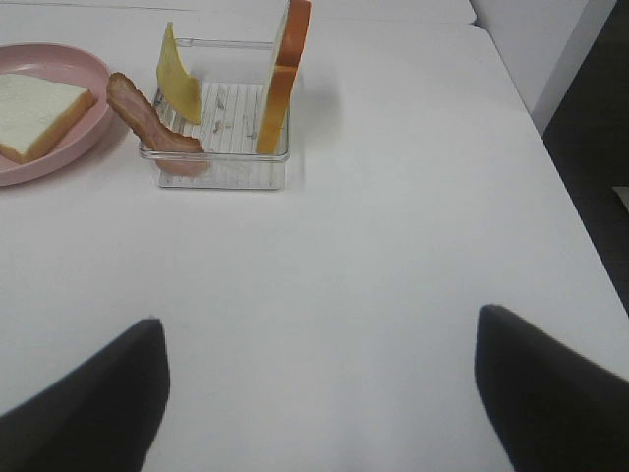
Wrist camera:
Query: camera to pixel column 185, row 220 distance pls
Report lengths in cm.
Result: 44.0 cm.
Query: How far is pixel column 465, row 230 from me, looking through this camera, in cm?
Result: 45.1 cm.
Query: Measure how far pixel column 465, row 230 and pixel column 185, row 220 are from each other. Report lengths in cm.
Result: 25.4 cm.
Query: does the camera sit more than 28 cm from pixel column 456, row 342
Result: Yes.
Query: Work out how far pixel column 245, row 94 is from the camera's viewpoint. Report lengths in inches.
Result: 22.1 in.
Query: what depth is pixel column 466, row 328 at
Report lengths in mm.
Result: 386 mm.
